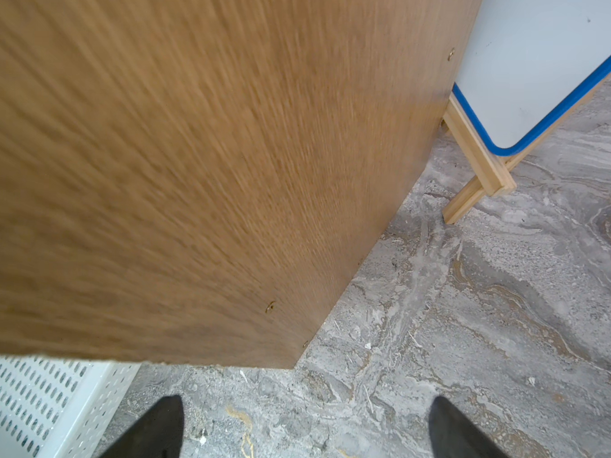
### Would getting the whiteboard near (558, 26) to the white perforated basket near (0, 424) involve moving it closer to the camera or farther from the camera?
Farther

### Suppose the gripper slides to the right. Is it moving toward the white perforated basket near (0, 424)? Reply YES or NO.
NO

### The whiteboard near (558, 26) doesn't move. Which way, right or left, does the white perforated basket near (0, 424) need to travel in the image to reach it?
Right

